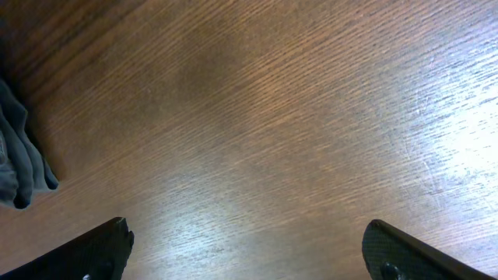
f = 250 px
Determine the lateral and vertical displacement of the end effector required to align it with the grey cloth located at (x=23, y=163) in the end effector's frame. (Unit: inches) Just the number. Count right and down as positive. [-7.7, 1.5]
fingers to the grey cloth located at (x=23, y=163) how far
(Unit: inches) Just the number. 9.1
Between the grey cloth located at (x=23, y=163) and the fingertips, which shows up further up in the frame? the grey cloth located at (x=23, y=163)
